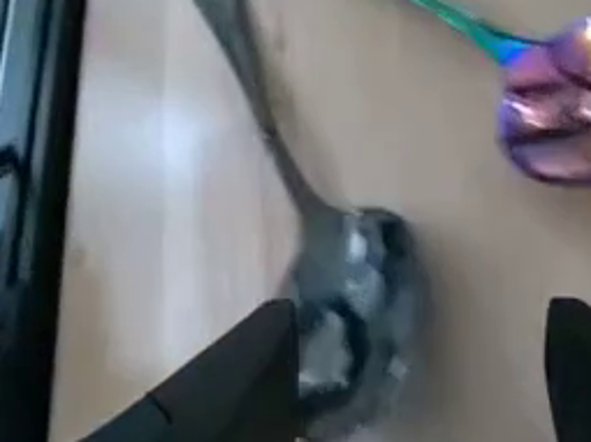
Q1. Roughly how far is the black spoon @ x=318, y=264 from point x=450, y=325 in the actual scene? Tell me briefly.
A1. I'd say 28 mm.

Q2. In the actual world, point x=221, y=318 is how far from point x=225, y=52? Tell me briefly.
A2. Looks like 83 mm.

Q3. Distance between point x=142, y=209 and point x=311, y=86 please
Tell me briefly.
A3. roughly 66 mm

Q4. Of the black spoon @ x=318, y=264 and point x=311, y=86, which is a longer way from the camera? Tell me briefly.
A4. point x=311, y=86

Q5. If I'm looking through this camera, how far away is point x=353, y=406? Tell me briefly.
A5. Point x=353, y=406 sits about 120 mm away.

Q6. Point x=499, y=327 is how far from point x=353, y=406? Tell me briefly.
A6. Just about 28 mm.

